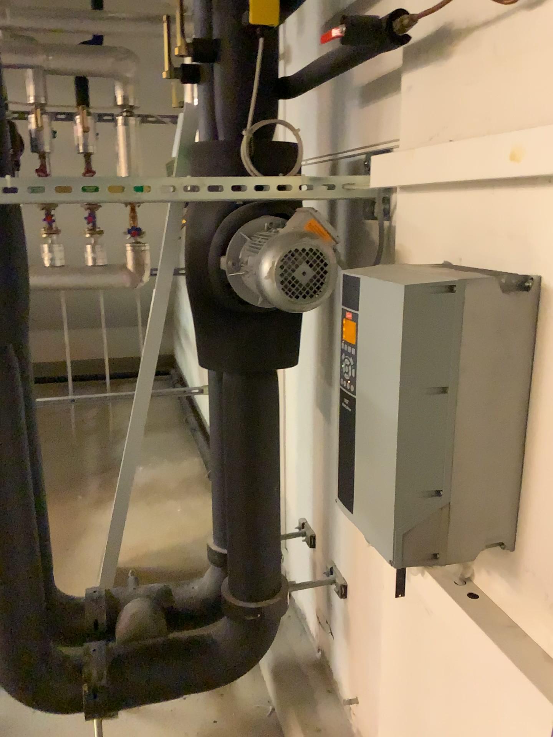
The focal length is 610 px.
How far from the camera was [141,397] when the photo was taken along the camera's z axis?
235cm

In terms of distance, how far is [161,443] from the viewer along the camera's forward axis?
167 inches

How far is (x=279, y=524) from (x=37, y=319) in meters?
2.42

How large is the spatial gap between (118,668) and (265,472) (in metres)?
0.67

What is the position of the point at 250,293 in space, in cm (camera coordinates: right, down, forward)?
(-5, -13, 119)

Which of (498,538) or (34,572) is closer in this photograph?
(498,538)

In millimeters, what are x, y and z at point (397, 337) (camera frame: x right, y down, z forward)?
(163, -31, 818)

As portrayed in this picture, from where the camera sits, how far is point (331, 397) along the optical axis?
1.66m

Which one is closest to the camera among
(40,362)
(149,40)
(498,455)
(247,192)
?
(498,455)

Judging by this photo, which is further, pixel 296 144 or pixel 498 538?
pixel 296 144

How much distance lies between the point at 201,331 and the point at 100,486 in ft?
7.98

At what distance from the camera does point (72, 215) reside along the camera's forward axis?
441cm

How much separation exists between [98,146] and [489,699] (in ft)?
11.6

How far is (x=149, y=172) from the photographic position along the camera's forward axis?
385 cm

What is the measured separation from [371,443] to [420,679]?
620mm

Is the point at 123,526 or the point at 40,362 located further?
the point at 40,362

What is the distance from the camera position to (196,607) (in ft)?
6.33

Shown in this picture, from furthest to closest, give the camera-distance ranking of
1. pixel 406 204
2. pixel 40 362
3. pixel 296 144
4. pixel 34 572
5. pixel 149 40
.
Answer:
pixel 40 362 > pixel 149 40 > pixel 296 144 > pixel 34 572 > pixel 406 204

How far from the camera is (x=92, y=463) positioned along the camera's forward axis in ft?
12.7

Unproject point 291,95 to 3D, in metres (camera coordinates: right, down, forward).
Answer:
(0.04, -0.62, 1.44)

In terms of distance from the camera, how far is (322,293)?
1.56m

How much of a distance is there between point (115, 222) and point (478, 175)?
13.5 ft

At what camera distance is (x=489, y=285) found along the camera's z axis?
0.82 metres
